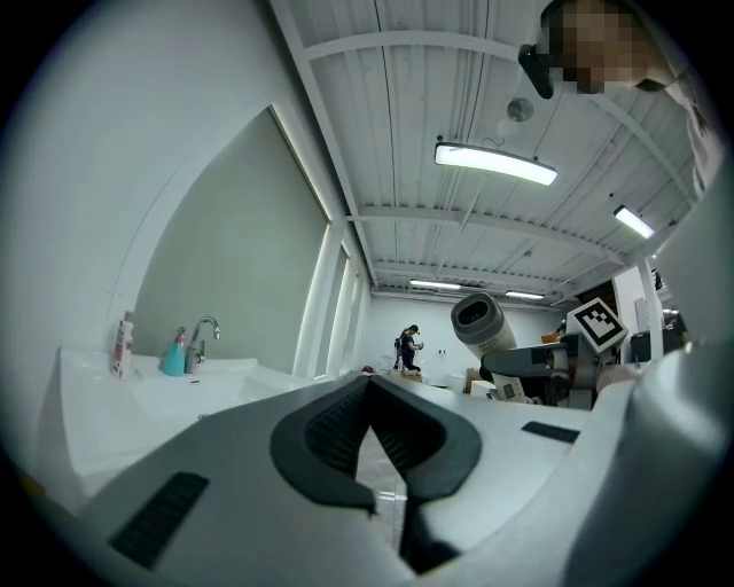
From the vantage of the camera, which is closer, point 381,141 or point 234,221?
point 234,221

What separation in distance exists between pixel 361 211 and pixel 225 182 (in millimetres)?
1793

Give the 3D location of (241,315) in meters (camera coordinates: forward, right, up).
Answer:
(1.061, -0.873, -0.145)

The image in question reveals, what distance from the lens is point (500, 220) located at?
191.4 cm

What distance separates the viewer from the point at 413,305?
183.53 inches

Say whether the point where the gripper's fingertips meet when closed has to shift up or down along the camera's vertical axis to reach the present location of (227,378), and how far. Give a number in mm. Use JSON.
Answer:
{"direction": "down", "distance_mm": 357}

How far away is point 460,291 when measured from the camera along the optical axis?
418.7cm

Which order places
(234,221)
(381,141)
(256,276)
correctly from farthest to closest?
(381,141) → (256,276) → (234,221)

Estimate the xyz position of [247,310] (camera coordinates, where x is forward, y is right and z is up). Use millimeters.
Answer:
(1114, -861, -108)

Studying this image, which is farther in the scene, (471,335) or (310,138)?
(310,138)

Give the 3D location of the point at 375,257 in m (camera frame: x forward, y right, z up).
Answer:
(3.696, 0.206, 0.821)

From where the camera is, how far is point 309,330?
1.835 metres

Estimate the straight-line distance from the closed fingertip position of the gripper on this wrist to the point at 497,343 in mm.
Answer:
185

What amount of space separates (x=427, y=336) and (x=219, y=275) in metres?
4.485

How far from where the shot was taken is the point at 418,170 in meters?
1.640

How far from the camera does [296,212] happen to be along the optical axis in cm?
155.6

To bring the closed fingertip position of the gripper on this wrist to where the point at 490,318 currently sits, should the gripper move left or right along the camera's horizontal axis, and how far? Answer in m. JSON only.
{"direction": "right", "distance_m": 0.142}

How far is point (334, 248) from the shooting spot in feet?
7.115

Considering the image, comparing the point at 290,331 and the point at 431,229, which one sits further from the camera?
the point at 431,229

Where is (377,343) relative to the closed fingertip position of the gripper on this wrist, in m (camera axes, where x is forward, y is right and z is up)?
(4.351, 0.302, -1.217)

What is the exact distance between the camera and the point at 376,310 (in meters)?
4.728

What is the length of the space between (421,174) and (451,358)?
4.226 m

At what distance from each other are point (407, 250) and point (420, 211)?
1145 millimetres

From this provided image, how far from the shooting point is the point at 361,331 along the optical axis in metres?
4.117

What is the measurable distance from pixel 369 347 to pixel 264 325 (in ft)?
11.417

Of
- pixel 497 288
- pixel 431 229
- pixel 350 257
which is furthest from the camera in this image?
pixel 497 288

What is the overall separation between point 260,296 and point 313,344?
819mm
